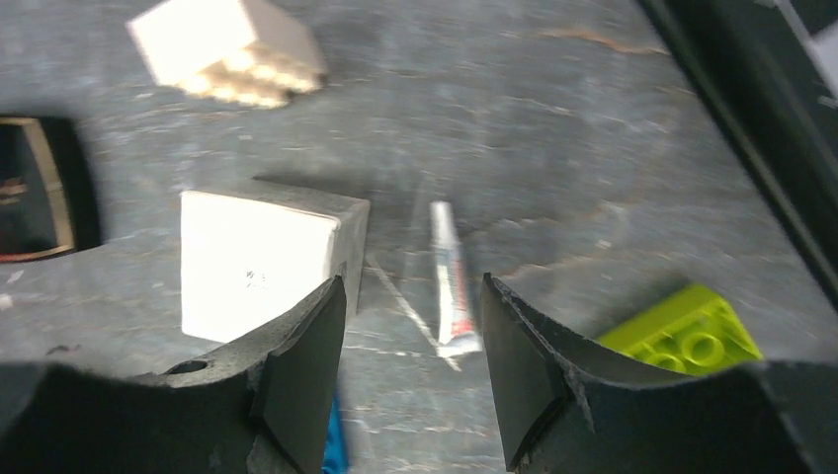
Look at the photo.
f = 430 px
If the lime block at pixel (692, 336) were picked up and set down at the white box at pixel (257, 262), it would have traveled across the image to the left.
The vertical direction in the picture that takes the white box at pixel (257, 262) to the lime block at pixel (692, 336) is down.
